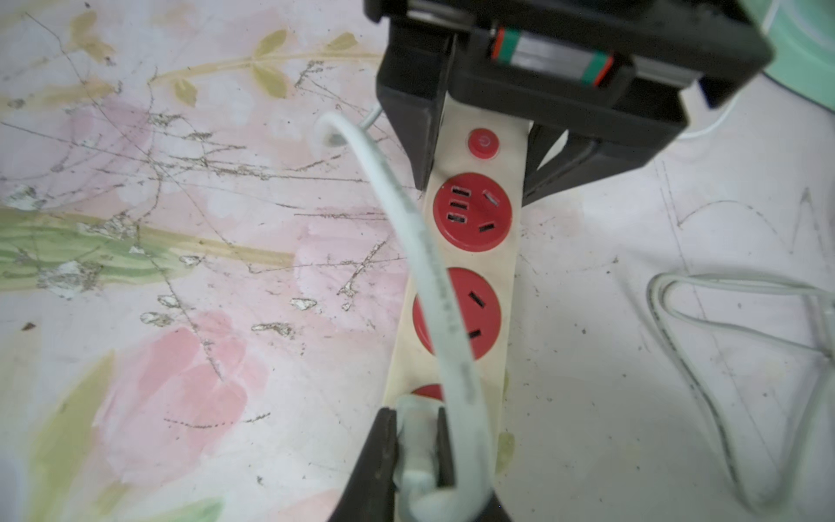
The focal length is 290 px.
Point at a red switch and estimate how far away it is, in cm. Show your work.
Position in the image: (483, 144)
Endpoints: (468, 139), (498, 148)
Span in pixels = sqrt((498 - 468)^2 + (148 - 139)^2) = 31 px
Physical span: about 1.6 cm
Distance from the camera = focal length * physical span / span in pixels = 290 * 1.6 / 31 = 15.0 cm
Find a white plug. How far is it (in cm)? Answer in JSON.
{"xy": [418, 424], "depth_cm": 8.4}
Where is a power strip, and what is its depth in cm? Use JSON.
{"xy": [479, 258], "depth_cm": 12.6}
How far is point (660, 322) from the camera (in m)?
0.163
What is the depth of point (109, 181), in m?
0.161
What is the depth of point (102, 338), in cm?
14.2
